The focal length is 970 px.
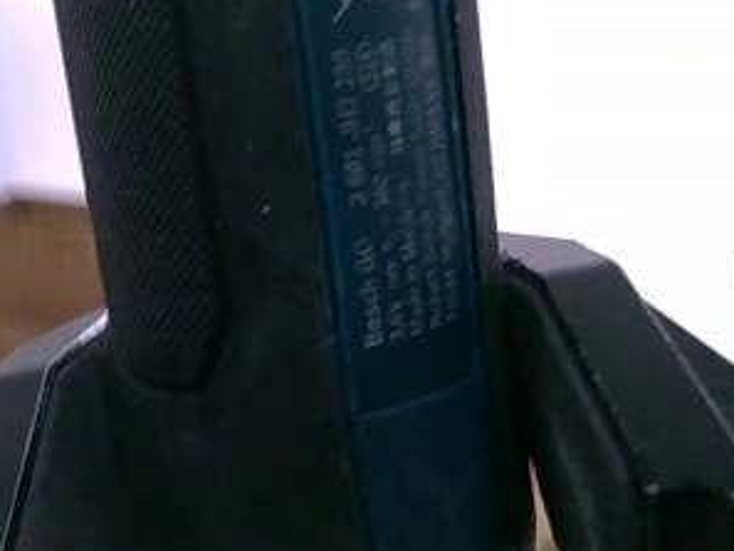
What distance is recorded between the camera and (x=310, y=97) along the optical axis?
0.067 m

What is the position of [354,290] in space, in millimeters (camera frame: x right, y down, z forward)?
(-1, 1, 73)

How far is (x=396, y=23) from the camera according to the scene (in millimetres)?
70

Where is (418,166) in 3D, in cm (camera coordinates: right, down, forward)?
(0.4, -0.8, 7.3)

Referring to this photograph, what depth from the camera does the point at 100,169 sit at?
0.072 metres

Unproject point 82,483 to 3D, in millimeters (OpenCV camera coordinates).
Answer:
(-22, 16, 74)

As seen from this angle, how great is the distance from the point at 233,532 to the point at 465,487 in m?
0.019

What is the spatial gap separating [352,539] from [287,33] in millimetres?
40

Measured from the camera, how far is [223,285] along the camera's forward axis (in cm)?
7.2

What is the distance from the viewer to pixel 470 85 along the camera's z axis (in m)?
0.075

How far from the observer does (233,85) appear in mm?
67

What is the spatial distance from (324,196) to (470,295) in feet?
0.052

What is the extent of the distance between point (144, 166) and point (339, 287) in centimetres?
1.7

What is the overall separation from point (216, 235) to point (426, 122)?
0.018 m

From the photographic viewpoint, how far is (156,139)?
0.069 metres

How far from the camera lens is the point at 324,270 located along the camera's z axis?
0.071 meters

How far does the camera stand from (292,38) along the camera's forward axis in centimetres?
6.6
